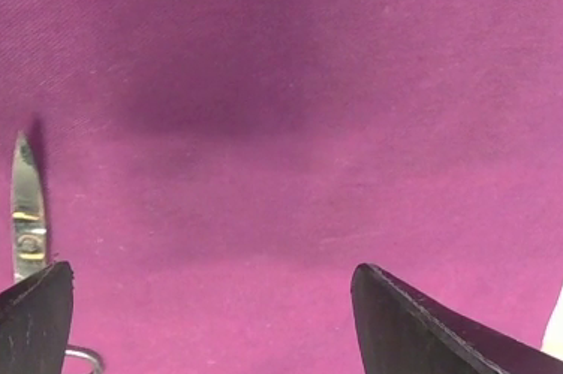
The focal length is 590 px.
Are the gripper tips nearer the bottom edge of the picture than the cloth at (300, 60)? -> yes
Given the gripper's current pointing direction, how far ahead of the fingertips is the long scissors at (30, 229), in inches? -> approximately 1.1 inches
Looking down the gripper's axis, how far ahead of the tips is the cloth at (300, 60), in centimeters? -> approximately 3.7 centimeters
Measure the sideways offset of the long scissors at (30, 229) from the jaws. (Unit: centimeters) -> 5.5 centimeters to the left
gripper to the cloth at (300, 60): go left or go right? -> right
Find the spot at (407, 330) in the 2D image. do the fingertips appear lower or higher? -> higher
